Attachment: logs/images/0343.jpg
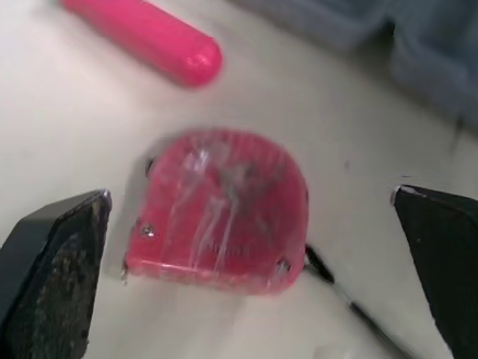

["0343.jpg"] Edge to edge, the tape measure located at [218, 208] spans 5 cm.
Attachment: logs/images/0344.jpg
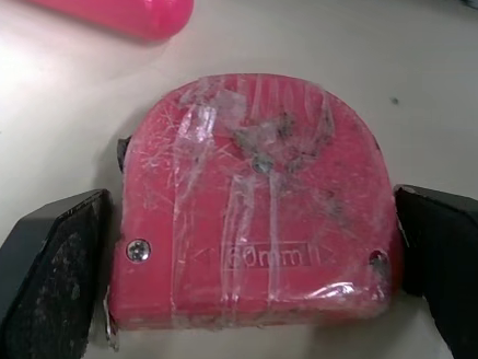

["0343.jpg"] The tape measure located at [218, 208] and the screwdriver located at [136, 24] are 9 cm apart.
